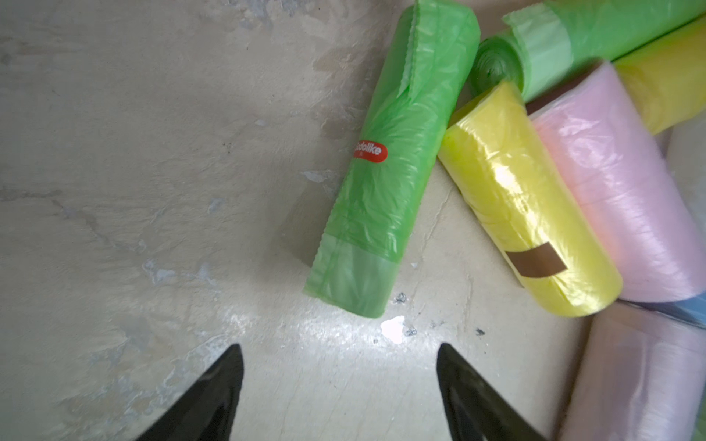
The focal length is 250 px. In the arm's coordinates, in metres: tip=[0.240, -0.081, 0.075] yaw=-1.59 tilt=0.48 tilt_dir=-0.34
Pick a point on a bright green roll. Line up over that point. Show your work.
Bright green roll: pixel (437, 34)
Where the gripper would land: (326, 300)
Gap right in the image ≈ 0.045 m
Gap up in the image ≈ 0.125 m
Image right, in the arm's axes = (cos(yaw), sin(yaw)) = (cos(-1.59), sin(-1.59)) = (-0.019, -1.000)
Image up, in the arm's axes = (-sin(yaw), cos(yaw)) = (1.000, -0.019)
Move = gap right × image right + gap up × image up = 0.045 × (-0.019, -1.000) + 0.125 × (1.000, -0.019) = (0.124, -0.047) m
New position = tip + move = (0.240, -0.081) + (0.124, -0.047) = (0.364, -0.128) m
Distance to move = √(0.124² + (-0.047)²) = 0.133 m
Lined up already (within 0.02 m)? 0.133 ≥ 0.02, so no
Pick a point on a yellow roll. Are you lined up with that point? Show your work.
Yellow roll: pixel (494, 157)
Where the gripper would land: (326, 300)
Gap right in the image ≈ 0.078 m
Gap up in the image ≈ 0.077 m
Image right, in the arm's axes = (cos(yaw), sin(yaw)) = (cos(-1.59), sin(-1.59)) = (-0.019, -1.000)
Image up, in the arm's axes = (-sin(yaw), cos(yaw)) = (1.000, -0.019)
Move = gap right × image right + gap up × image up = 0.078 × (-0.019, -1.000) + 0.077 × (1.000, -0.019) = (0.076, -0.079) m
New position = tip + move = (0.240, -0.081) + (0.076, -0.079) = (0.316, -0.160) m
Distance to move = √(0.076² + (-0.079)²) = 0.110 m
Lined up (within 0.02 m)? 0.110 ≥ 0.02, so no
